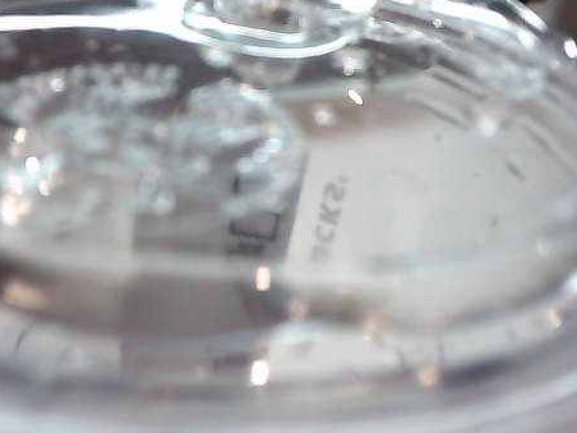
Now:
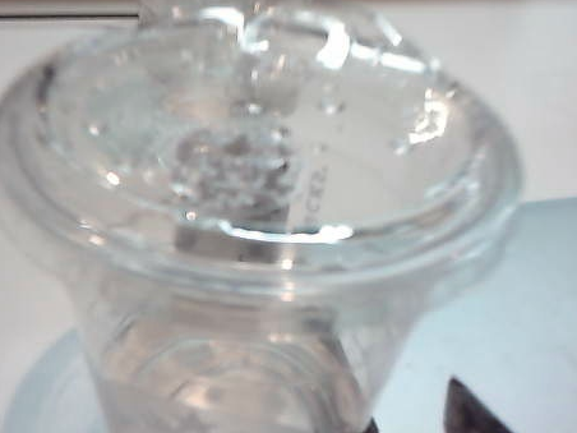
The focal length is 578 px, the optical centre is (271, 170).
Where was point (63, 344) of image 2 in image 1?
out of view
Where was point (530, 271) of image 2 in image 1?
out of view
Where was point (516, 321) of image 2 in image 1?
out of view
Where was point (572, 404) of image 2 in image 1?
out of view
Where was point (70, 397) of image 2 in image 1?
out of view
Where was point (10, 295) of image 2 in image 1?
out of view
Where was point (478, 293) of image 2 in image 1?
out of view
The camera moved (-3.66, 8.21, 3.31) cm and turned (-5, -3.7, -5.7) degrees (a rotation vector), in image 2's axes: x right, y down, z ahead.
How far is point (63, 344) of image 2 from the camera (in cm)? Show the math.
Match in image 1: out of view, so can't triangulate
Depth ≈ 21.1 cm
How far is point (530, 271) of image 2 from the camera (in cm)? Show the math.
Match in image 1: out of view, so can't triangulate
Depth ≈ 23.7 cm
